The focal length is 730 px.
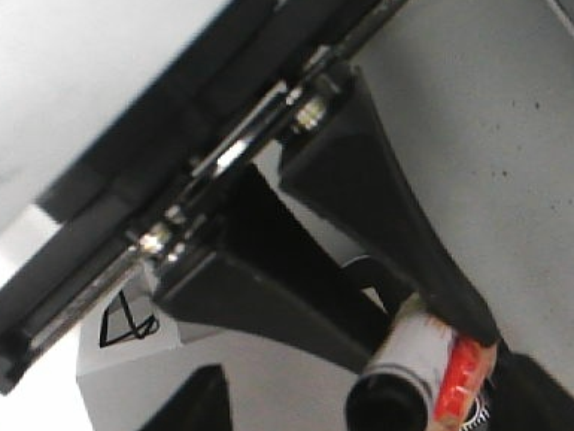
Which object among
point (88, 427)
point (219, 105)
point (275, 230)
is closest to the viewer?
point (219, 105)

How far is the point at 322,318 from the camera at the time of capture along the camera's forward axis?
16.0 centimetres

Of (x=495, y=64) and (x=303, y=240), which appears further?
(x=495, y=64)

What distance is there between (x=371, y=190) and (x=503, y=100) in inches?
42.54

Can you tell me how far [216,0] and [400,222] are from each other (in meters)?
0.08

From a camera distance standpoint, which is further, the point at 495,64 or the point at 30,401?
the point at 495,64

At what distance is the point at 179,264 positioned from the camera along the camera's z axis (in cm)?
15.0

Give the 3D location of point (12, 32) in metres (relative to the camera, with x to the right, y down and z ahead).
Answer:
(-0.024, -0.016, 0.067)

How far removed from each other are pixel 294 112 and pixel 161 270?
0.04 metres

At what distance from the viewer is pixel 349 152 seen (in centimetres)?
14.2

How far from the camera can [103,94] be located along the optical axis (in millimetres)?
75

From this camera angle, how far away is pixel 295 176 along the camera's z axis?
14.3 centimetres

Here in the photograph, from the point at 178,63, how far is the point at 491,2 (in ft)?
3.85

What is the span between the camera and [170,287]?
152mm

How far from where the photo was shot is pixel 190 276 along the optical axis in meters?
0.15

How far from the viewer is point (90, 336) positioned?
22.38 inches

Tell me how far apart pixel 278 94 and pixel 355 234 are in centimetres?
3.3

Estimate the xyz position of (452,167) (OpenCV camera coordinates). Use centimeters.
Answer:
(27.0, -7.8, 117.0)

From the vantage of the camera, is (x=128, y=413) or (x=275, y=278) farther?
(x=128, y=413)

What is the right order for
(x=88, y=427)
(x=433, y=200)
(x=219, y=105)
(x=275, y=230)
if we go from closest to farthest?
(x=219, y=105), (x=275, y=230), (x=88, y=427), (x=433, y=200)

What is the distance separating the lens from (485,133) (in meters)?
1.16

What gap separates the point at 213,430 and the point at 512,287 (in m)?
1.05

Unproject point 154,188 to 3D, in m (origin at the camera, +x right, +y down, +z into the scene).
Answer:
(-0.025, -0.005, 0.144)
